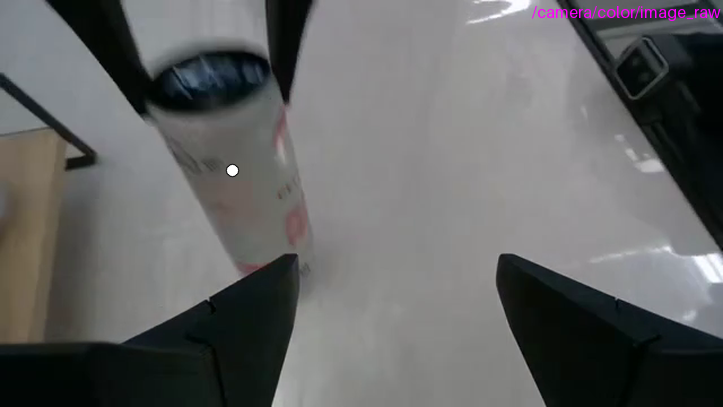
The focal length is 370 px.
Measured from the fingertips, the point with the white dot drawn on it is 8cm away.
